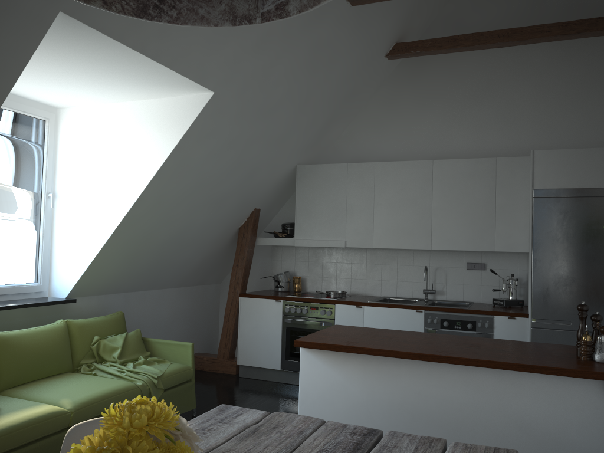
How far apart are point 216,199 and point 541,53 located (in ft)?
11.9

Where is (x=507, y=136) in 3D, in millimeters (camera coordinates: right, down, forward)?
(2140, -937, 5446)

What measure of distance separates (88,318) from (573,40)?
17.3 ft

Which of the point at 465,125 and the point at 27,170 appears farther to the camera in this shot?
the point at 27,170

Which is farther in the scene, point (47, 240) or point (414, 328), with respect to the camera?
point (414, 328)

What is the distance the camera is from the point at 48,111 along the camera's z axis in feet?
14.7

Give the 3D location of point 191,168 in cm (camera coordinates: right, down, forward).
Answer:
(-93, -49, 443)

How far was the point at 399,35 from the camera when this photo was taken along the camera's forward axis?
546 cm

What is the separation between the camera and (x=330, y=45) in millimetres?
4646

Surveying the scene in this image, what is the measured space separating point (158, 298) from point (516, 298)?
372cm

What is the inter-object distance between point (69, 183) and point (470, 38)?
4.02m

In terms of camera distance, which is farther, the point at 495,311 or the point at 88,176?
the point at 495,311

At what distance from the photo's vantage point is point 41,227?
443cm

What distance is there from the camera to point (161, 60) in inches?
131

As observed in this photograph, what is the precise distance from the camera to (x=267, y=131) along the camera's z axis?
16.1 ft

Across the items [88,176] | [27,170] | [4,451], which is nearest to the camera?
[4,451]

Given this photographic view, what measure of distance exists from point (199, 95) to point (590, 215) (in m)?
3.38

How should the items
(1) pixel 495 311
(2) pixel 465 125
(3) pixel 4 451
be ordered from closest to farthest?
(3) pixel 4 451, (1) pixel 495 311, (2) pixel 465 125

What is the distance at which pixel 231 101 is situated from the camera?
4.17m

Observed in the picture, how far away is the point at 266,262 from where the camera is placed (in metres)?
6.46

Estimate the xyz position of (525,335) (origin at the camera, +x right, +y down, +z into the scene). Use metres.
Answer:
(1.97, 0.96, 4.60)

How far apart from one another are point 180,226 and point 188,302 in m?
1.41

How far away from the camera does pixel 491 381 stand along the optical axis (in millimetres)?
2572
